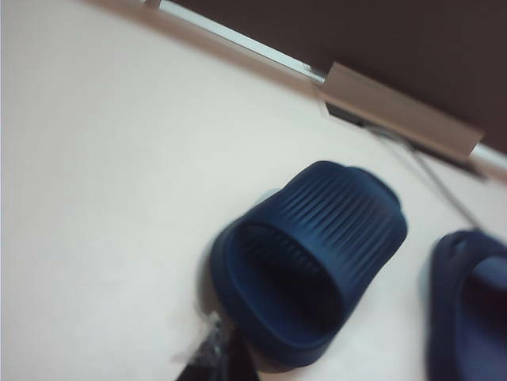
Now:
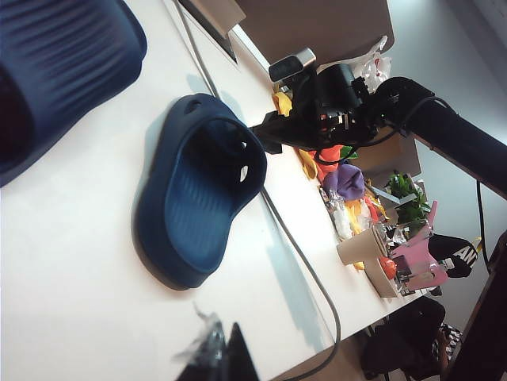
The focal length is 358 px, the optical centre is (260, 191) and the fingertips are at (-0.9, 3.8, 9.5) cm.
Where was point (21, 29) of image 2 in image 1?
[324, 230]
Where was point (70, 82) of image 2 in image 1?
[360, 259]
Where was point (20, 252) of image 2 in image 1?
out of view
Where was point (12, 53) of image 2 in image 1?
[322, 249]
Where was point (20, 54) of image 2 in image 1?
[327, 248]
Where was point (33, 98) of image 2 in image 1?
[340, 279]
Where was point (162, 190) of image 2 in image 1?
[449, 341]
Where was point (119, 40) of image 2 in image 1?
[387, 215]
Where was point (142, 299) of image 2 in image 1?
out of view
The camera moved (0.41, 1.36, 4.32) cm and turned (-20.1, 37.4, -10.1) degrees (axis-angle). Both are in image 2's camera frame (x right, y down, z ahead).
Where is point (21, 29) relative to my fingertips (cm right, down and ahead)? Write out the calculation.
In image 1: (324, 230)
Lens distortion: small
With the camera's turn undone = (324, 230) rotated by (20.1, -37.4, 10.1) degrees = (76, 84)
Disparity in x = 76 - 21 = 55 px
Pixels from centre = 76 - 260 = -184 px
Depth = (focal length * move right - pixels from centre * move ahead) / disparity = (358 * 0.41 - (-184) * 4.32) / 55 = (146.78 - (-794.88)) / 55 = 941.66 / 55 = 17.1 cm
Right of the camera = (x - centre x) * depth / focal length = (21 - 260) * 17.1 / 358 = -11.4 cm
Down from the camera = (y - centre y) * depth / focal length = (29 - 191) * 17.1 / 358 = -7.7 cm
From the fingertips = (right, down, depth) - fingertips = (-11.4, -7.7, 17.1) - (-0.9, 3.8, 9.5) = (-10.5, -11.5, 7.6) cm
Between the fingers? no
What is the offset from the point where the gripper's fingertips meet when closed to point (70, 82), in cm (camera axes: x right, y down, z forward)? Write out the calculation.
In image 1: (360, 259)
Lens distortion: small
With the camera's turn undone = (360, 259) rotated by (20.1, -37.4, 10.1) degrees = (113, 123)
Disparity in x = 113 - 70 = 43 px
Pixels from centre = 113 - 260 = -147 px
Depth = (focal length * move right - pixels from centre * move ahead) / disparity = (358 * 0.41 - (-147) * 4.32) / 43 = (146.78 - (-635.04)) / 43 = 781.82 / 43 = 18.2 cm
Right of the camera ≈ -9.5 cm
Down from the camera ≈ -5.5 cm
From the fingertips = (right, down, depth) - fingertips = (-9.5, -5.5, 18.2) - (-0.9, 3.8, 9.5) = (-8.6, -9.3, 8.7) cm
Between the fingers? no
